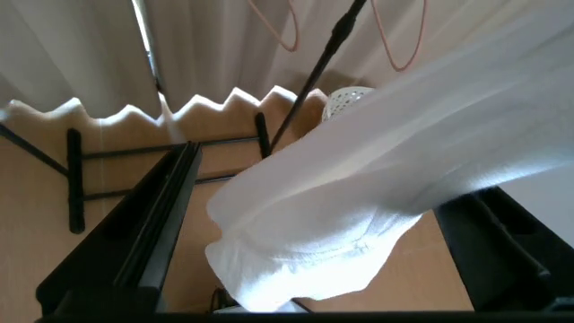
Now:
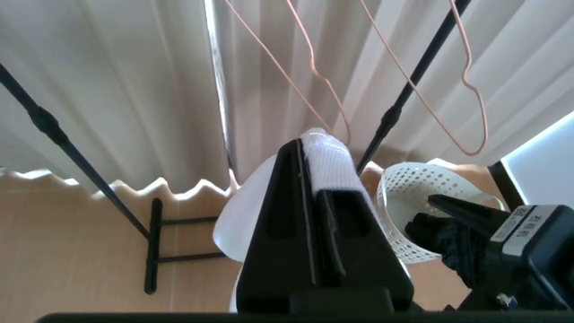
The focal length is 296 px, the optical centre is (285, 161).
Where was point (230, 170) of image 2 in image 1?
[161, 94]
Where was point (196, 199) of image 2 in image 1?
[123, 127]
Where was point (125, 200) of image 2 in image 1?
[27, 128]
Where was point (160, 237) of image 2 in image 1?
[83, 172]
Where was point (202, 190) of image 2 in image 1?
[128, 117]
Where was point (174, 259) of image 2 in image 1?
[102, 196]
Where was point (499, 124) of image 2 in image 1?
[444, 51]
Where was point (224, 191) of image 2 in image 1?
[156, 119]
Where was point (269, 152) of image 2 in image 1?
[206, 73]
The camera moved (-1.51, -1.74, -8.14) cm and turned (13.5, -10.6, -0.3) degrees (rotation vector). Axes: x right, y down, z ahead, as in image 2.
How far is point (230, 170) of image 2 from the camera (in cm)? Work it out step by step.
In image 1: (161, 94)
Lens distortion: small
Corrected for the turn = (161, 94) rotated by (-13.5, 10.6, 0.3) degrees = (224, 166)
Shift in x = 224 - 230 = -6 px, too small to triangulate
Estimated depth ≈ 134.0 cm
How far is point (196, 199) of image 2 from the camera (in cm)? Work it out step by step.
In image 1: (123, 127)
Lens distortion: small
Corrected for the turn = (123, 127) rotated by (-13.5, 10.6, 0.3) degrees = (188, 197)
Shift in x = 188 - 196 = -8 px, too small to triangulate
Estimated depth ≈ 140.8 cm
